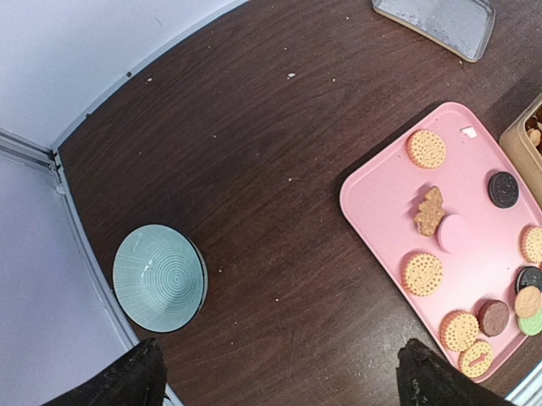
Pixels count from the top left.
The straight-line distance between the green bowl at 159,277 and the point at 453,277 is 33cm.
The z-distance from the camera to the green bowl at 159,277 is 30cm.
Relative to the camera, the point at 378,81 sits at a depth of 33cm.
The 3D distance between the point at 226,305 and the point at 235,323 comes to 2cm.
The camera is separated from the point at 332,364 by 28cm.
